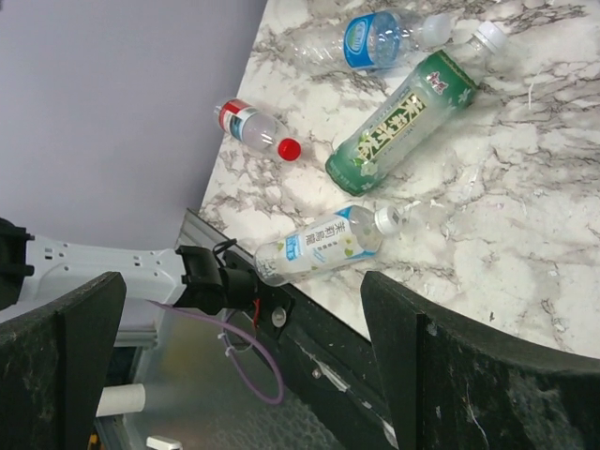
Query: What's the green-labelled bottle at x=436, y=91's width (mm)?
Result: 58mm
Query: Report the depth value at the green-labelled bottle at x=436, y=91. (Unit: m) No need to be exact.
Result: 0.40m
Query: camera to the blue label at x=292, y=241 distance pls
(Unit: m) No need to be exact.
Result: 0.52m
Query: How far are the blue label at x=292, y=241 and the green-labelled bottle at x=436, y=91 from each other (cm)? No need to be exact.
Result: 24cm
